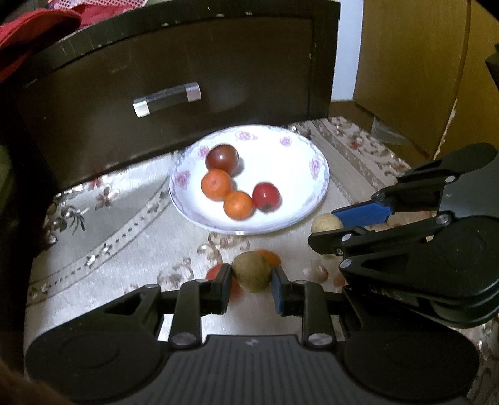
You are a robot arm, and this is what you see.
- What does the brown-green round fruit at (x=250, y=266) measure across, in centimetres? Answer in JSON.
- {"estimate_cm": 2.3}
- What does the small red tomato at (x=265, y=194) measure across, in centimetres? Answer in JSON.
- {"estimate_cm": 2.8}
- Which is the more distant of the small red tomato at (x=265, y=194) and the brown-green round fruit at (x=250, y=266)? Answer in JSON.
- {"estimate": "small red tomato"}
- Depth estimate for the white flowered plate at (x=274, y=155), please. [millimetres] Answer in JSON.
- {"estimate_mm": 301}
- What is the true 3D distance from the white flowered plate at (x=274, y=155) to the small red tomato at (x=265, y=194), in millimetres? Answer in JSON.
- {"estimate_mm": 93}
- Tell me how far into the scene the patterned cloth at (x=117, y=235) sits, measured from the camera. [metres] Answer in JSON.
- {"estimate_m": 0.243}
